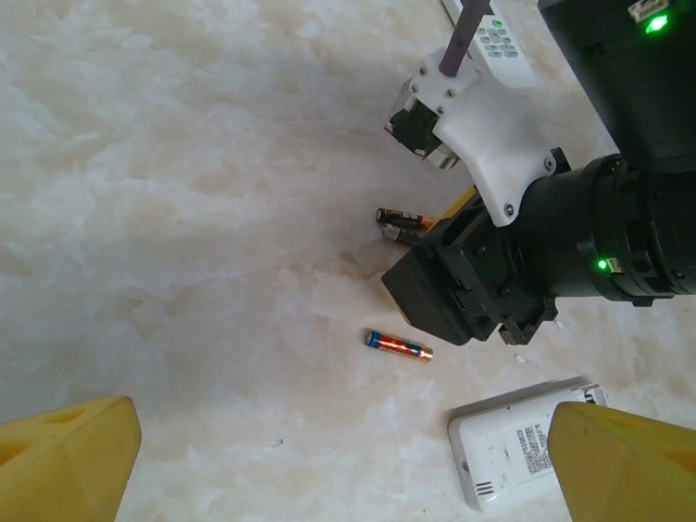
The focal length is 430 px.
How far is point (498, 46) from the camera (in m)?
0.404
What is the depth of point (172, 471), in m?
0.209
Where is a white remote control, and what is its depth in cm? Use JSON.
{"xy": [494, 48], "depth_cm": 40.1}
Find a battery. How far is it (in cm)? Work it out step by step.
Position in the image: (381, 342)
Edge pixels: (366, 337), (431, 356)
Size in the image = sqrt((431 - 366)^2 + (356 - 337)^2) = 68 px
Actual size: about 4.4 cm
Distance = focal length * actual size / size in the image = 430 * 4.4 / 68 = 27.8 cm
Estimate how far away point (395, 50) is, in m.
0.376
